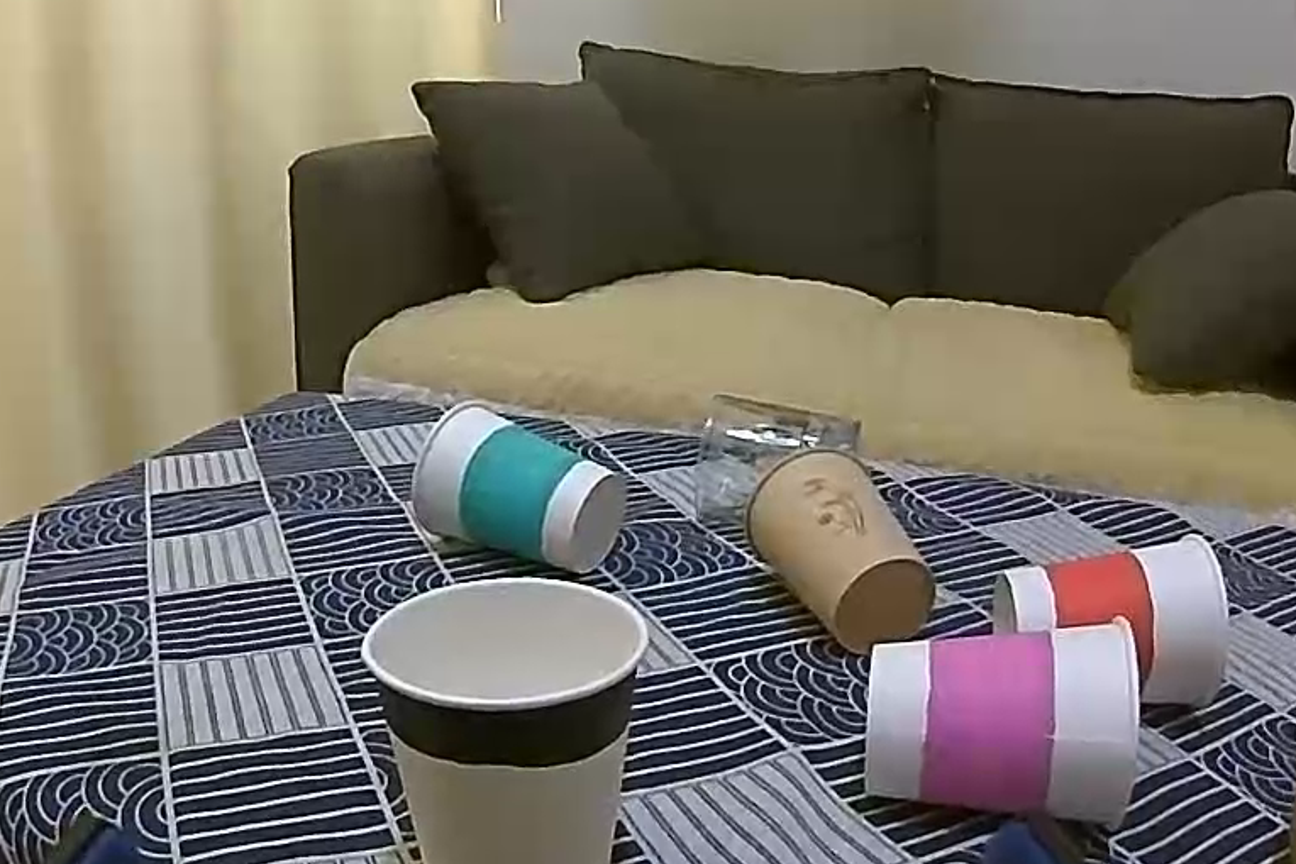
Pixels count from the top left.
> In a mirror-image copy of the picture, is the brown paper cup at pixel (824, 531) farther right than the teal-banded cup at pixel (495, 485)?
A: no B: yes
A
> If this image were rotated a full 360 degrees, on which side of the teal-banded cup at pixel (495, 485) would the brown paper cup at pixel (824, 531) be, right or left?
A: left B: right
B
